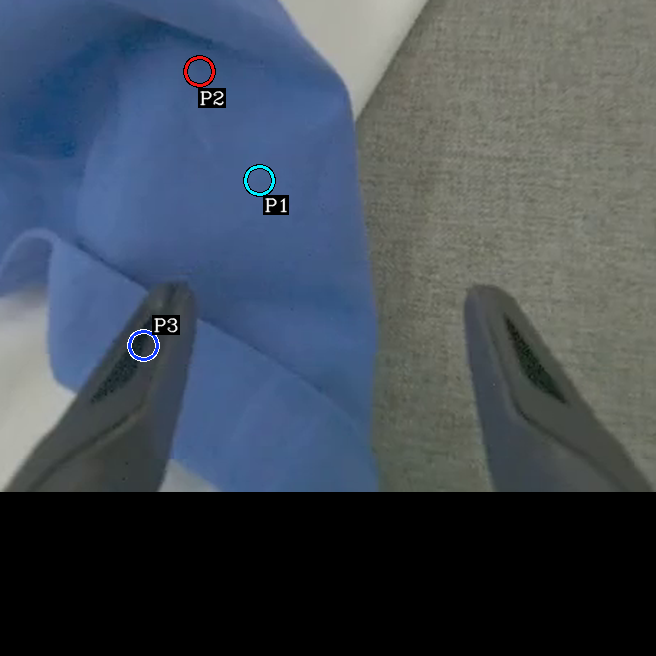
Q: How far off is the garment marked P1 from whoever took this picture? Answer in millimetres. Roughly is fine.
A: Approx. 126mm
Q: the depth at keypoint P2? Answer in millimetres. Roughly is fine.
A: Approx. 127mm
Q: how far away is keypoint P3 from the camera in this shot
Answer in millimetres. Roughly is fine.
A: Approx. 92mm
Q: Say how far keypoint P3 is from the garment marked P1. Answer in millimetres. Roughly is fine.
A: Approx. 43mm
